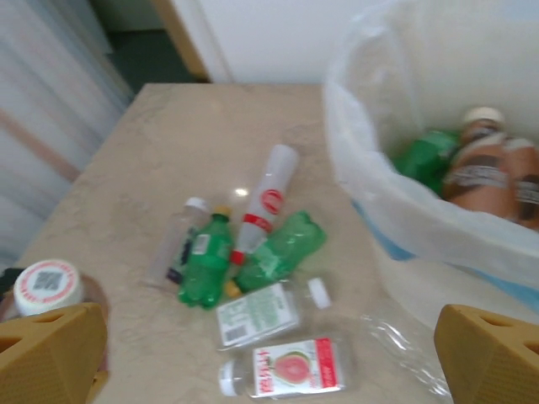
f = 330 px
Question: The yellow-capped bottle near (206, 262) won't move. To reach it, does the white bag near (379, 194) go up or down in the image?
Answer: Down.

Question: Quick check: is the hand left or right of the dark-labelled bottle near (173, 244) in the frame?
Answer: Right.

Question: Could the fingertips reach the bare crushed bottle near (404, 345) only by traveling more than 8 in in a straight line? Answer yes or no.
Answer: Yes.

Question: If the robot picked up the bare crushed bottle near (404, 345) and carried it over to the crumpled green bottle near (282, 247), would it move up or down in the image?
Answer: Up.

Question: To line up with the white-labelled bottle near (262, 312), should the gripper head left or head right?
Answer: Left.

